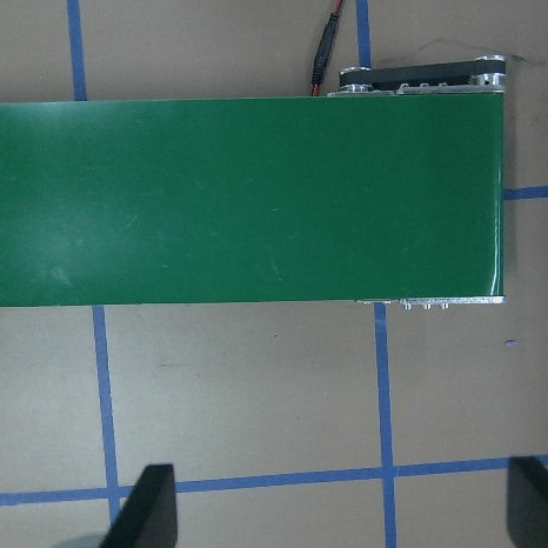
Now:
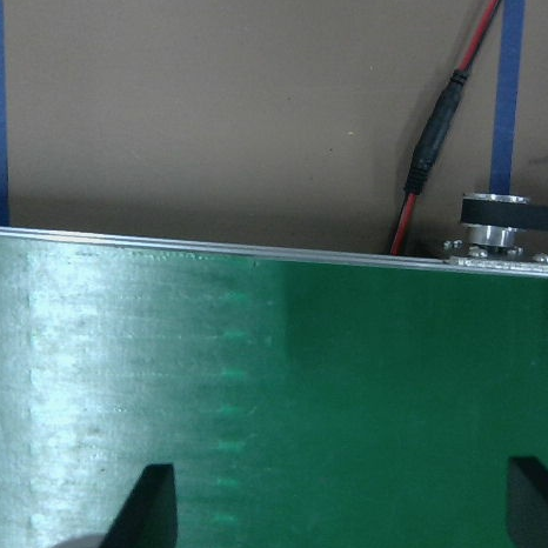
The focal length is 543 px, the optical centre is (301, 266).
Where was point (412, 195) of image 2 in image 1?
[316, 85]
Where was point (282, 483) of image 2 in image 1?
[255, 225]
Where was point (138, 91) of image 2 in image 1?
[157, 41]
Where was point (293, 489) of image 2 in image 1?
[261, 228]
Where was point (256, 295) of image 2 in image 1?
[231, 123]
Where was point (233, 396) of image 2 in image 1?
[224, 179]
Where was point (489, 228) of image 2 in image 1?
[353, 85]
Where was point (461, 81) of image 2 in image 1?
[335, 19]
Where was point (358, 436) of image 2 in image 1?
[292, 195]
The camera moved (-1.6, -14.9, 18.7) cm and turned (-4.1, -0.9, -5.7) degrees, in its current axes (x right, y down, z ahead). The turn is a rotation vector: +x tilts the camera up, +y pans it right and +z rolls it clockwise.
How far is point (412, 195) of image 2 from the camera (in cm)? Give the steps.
In image 1: (316, 85)
Lens distortion: small
With the camera's turn undone = (316, 85) rotated by (4.1, 0.9, 5.7) degrees = (345, 43)
Disparity in y = 43 - 195 = -152 px
Pixels from centre = 43 - 266 = -223 px
Depth = (focal length · move down - pixels from centre · move ahead) / disparity = (543 · (-14.9) - (-223) · 18.7) / (-152) = (-8090.7 - (-4170.1)) / (-152) = -3920.6 / (-152) = 25.8 cm
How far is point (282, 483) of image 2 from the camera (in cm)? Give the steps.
In image 1: (255, 225)
Lens distortion: small
With the camera's turn undone = (255, 225) rotated by (4.1, 0.9, 5.7) degrees = (269, 182)
Disparity in y = 182 - 483 = -301 px
Pixels from centre = 182 - 266 = -84 px
Depth = (focal length · move down - pixels from centre · move ahead) / disparity = (543 · (-14.9) - (-84) · 18.7) / (-301) = (-8090.7 - (-1570.8)) / (-301) = -6519.9 / (-301) = 21.7 cm
